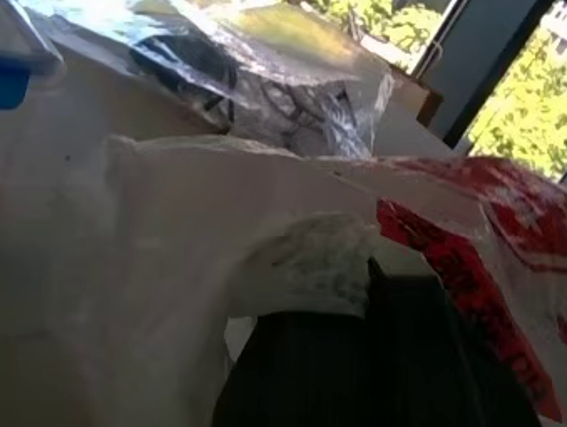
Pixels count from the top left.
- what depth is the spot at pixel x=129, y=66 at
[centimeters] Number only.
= 52.5
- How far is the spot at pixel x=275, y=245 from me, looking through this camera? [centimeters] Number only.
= 8.3
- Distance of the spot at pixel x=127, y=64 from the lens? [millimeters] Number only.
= 526
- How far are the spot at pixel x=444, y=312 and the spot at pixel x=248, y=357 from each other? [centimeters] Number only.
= 2.2
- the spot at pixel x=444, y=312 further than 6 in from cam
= no
